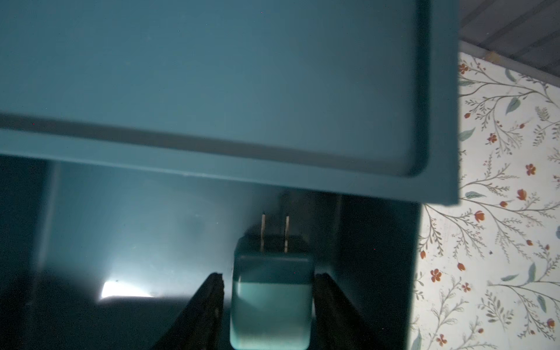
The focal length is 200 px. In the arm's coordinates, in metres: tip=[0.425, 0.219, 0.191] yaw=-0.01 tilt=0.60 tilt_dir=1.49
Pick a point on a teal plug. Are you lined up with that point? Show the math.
Teal plug: pixel (271, 297)
Where the gripper would land if it went straight down: (274, 284)
Gap right in the picture ~ -0.001 m
Gap up in the picture ~ -0.003 m
Picture right, in the arm's axes = (cos(yaw), sin(yaw)) = (cos(-0.01), sin(-0.01)) = (1.000, -0.010)
Picture up, in the arm's axes = (-sin(yaw), cos(yaw)) = (0.010, 1.000)
Move = gap right * picture right + gap up * picture up = -0.001 * (1.000, -0.010) + (-0.003) * (0.010, 1.000) = (-0.001, -0.003) m
Goal = tip + move = (0.425, 0.219) + (-0.001, -0.003) = (0.424, 0.216) m
Length of the move = sqrt((-0.001)**2 + (-0.003)**2) = 0.003 m
Lined up (within 0.02 m)? 0.003 < 0.02, so yes
